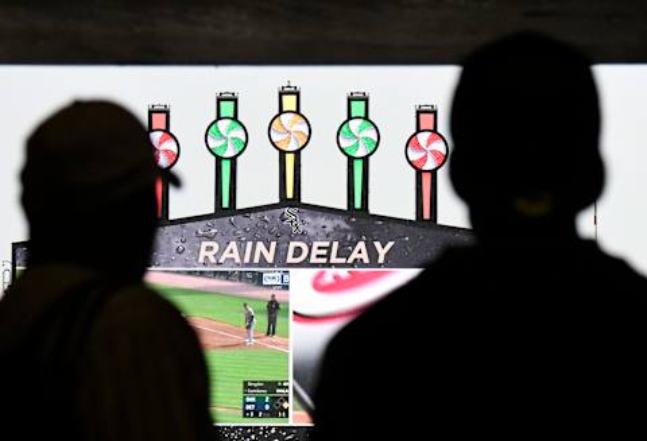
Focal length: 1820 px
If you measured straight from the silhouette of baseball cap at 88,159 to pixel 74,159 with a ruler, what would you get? 2.0 cm
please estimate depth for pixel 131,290 265.9 cm
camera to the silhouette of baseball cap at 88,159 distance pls 269.6 cm
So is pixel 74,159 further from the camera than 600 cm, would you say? No
